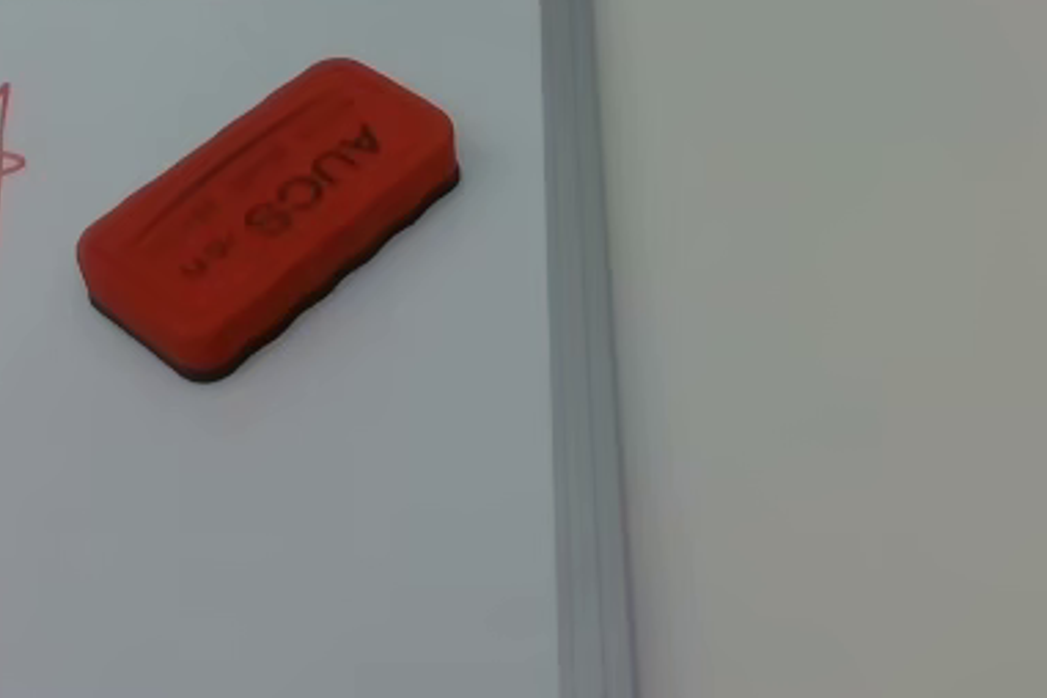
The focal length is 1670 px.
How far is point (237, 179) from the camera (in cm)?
45.3
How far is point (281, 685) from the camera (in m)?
0.377
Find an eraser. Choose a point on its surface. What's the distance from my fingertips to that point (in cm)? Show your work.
Where the fingertips would meet: pixel (571, 557), depth ~ 12.0 cm
Eraser: pixel (270, 215), depth ~ 44.4 cm
Forward = object depth - fingertip depth = 44.4 - 12.0 = 32.4 cm
Right of the fingertips ~ -7.3 cm
Down from the fingertips ~ -1.0 cm
Distance = sqrt(forward**2 + right**2 + down**2) = sqrt(32.4**2 + (-7.3)**2 + (-1.0)**2) = 33.2 cm
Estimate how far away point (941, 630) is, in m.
0.385
